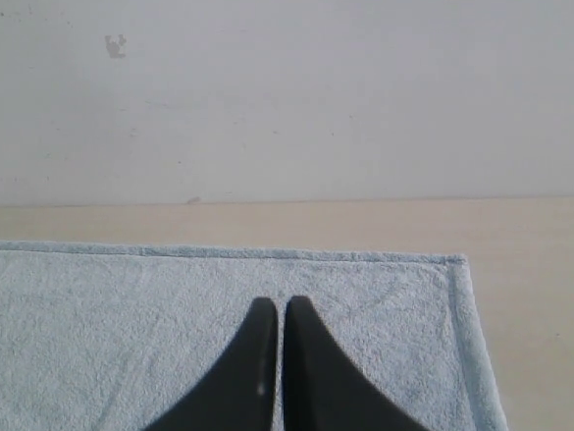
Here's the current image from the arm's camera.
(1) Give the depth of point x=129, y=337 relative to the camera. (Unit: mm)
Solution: 451
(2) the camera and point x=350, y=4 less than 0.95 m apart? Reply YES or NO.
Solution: YES.
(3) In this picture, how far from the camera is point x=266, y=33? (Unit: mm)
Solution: 593
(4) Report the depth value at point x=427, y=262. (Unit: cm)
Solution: 52.2
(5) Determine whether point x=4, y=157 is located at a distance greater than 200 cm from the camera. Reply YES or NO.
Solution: NO.
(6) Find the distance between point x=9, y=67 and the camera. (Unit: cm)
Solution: 66.0
